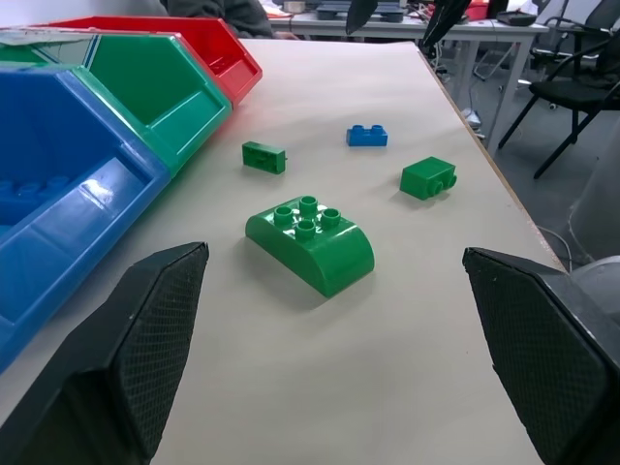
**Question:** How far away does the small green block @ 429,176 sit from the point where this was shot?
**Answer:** Approximately 0.237 meters.

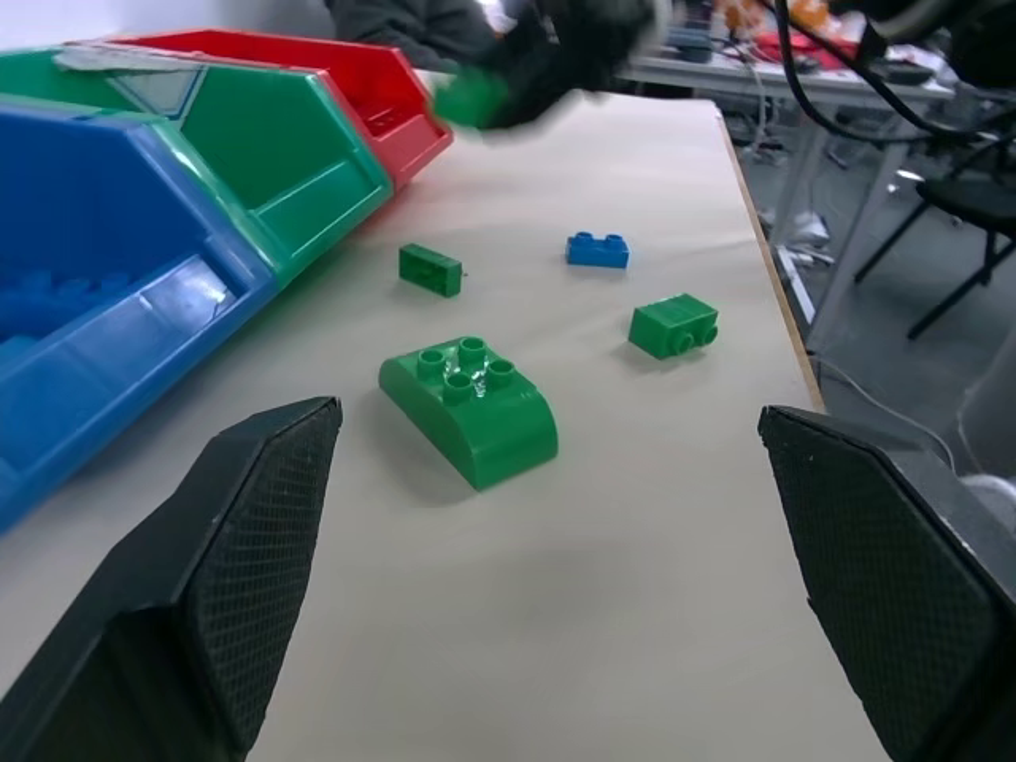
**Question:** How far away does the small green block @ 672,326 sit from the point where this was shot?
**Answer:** Approximately 0.250 meters.

